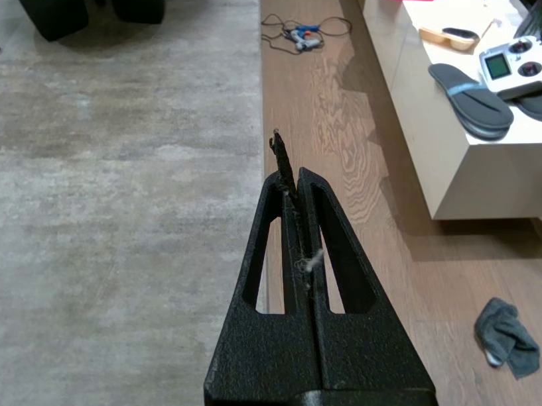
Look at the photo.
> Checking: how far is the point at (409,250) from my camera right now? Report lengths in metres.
1.291 m
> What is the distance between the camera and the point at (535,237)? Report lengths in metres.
1.323 m
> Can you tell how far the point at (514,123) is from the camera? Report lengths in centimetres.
103.3 cm
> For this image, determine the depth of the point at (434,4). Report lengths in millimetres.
1331 mm
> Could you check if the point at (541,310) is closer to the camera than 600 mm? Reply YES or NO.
NO
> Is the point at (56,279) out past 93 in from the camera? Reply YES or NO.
NO
